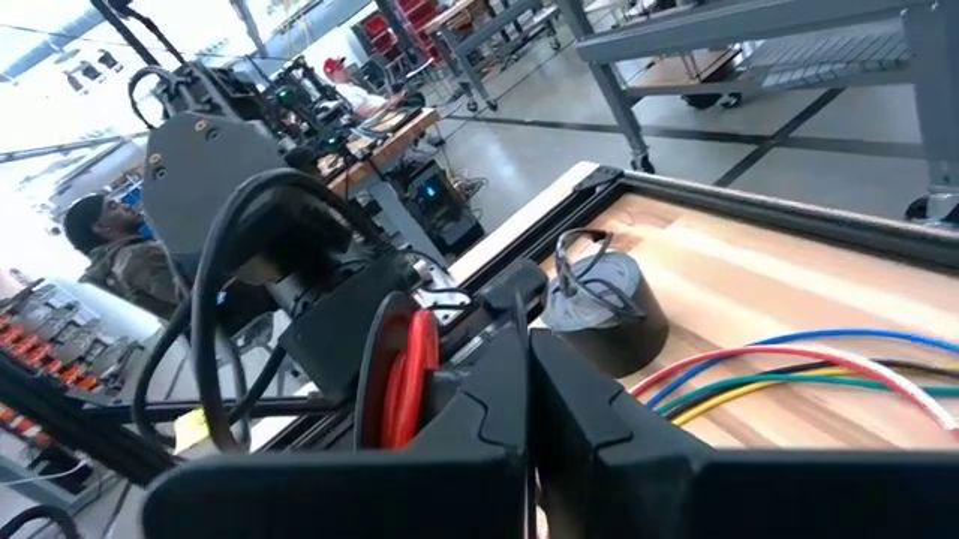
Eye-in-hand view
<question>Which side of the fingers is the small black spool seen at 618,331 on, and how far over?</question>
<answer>Probably 11.1 cm to the right.</answer>
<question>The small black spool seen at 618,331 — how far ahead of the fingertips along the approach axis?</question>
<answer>Roughly 27.9 cm.</answer>
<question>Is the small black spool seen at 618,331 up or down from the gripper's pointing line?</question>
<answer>The gripper should go down.</answer>
